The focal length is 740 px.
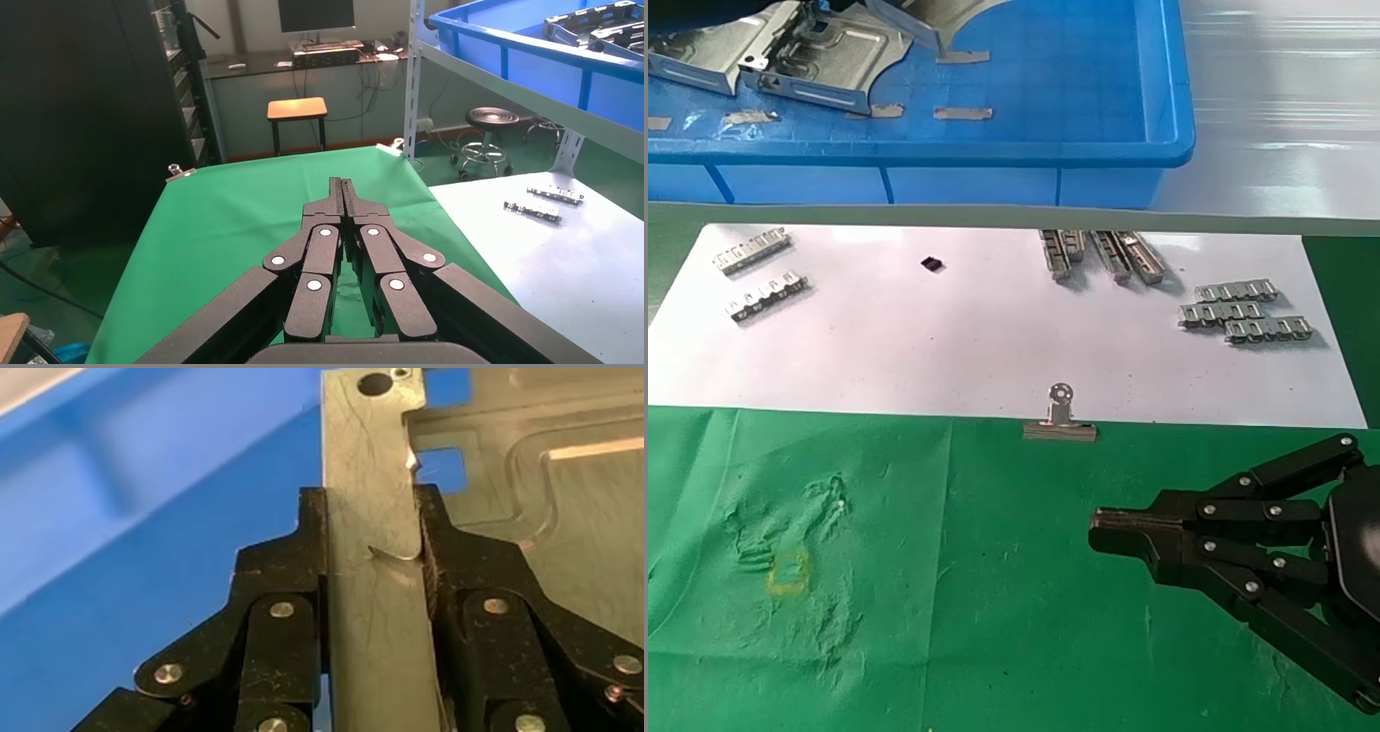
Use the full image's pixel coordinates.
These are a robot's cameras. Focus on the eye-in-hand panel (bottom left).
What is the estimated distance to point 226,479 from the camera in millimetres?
331

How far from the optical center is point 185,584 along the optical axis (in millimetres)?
301

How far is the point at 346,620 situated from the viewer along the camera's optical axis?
140 millimetres

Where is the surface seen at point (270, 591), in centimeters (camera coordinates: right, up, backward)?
(-0.9, -0.7, -12.5)

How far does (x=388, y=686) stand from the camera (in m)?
0.131

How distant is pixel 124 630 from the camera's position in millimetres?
293

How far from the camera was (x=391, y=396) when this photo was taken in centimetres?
17.8

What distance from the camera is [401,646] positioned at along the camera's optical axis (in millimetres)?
136

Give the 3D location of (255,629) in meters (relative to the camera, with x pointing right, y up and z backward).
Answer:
(-0.010, -0.012, -0.116)

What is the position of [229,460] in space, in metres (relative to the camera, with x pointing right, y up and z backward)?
(-0.043, 0.042, -0.338)

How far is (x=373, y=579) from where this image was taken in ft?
0.478

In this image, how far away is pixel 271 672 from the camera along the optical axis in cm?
10.7
